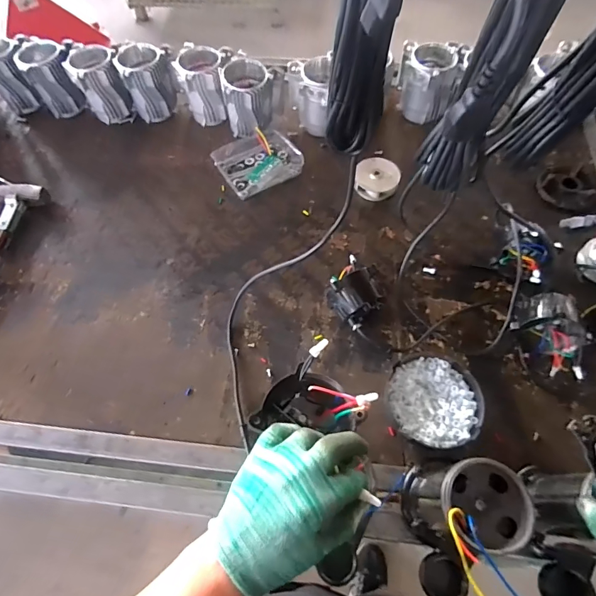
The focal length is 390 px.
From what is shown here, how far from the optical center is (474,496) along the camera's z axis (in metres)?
0.44

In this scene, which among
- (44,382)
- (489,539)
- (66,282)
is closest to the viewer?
(489,539)

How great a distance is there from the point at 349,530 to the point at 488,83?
1.188 feet

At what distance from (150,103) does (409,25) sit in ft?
1.99

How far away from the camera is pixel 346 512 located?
0.35m

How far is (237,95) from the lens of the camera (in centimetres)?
82.7

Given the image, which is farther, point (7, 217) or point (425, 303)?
point (7, 217)

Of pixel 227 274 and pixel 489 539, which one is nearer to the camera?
pixel 489 539

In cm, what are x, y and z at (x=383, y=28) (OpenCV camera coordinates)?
(6.8, -21.6, 31.7)

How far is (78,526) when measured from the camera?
4.075 feet

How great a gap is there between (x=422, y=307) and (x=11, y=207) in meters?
0.85

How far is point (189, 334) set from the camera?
2.343 feet

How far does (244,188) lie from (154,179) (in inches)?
8.56

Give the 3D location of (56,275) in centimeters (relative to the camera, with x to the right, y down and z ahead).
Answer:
(-47.6, -4.4, 78.0)

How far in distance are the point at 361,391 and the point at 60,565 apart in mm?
1206

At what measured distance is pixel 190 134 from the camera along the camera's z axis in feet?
3.13

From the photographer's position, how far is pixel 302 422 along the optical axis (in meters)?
0.42

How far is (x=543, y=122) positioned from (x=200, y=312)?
577mm

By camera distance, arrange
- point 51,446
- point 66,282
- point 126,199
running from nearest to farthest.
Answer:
point 51,446
point 66,282
point 126,199

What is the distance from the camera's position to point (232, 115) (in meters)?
0.89

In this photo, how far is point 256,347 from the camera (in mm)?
696

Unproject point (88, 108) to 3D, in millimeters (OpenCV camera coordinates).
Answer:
(-518, -470, 978)

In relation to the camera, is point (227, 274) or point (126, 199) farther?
point (126, 199)
